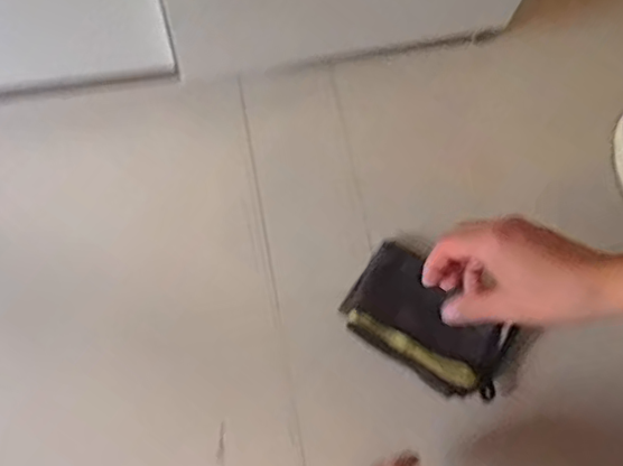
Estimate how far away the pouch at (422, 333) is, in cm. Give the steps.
Opposite edges: (349, 291), (495, 393)
Real span ≈ 16.7 cm
Span in the image = √((495 - 349)² + (393 - 291)²) = 178 px
Focal length ≈ 660 px
Distance from the camera = focal length · real span / span in the image = 660 · 16.7 / 178 = 61.9 cm
